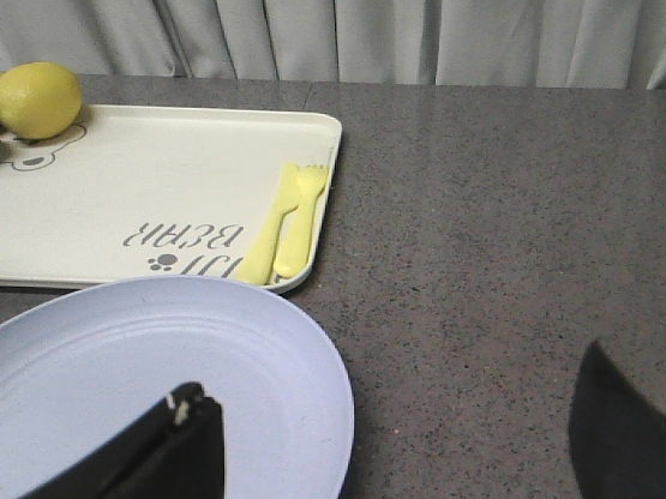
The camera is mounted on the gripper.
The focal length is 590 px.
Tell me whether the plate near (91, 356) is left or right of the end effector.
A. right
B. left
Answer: B
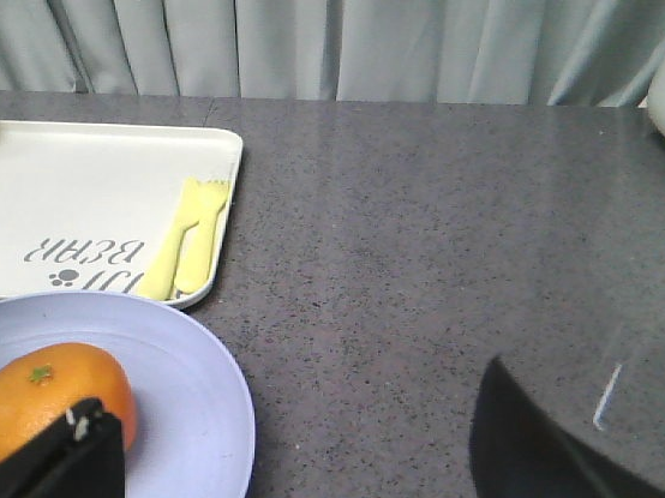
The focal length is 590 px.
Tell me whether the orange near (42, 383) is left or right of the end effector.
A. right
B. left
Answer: B
